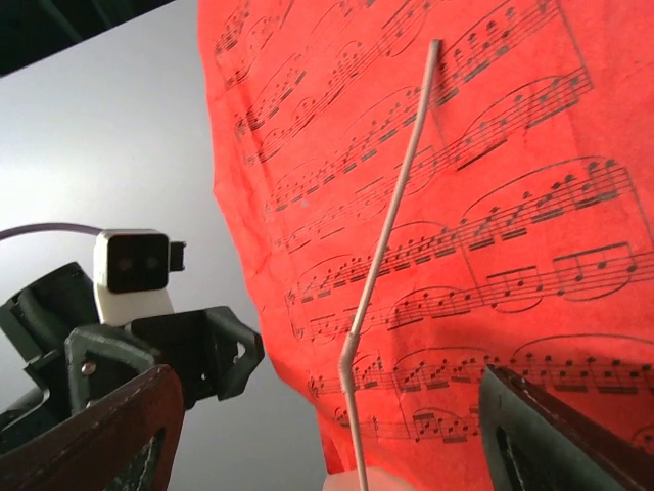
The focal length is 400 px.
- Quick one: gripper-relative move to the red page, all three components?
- right 5.6 cm; up 1.6 cm; forward 3.4 cm
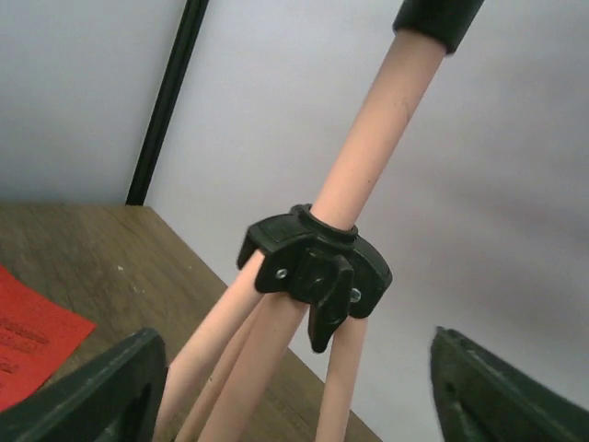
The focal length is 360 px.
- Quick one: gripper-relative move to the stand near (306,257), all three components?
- right 0.3 cm; up 0.1 cm; forward 4.7 cm
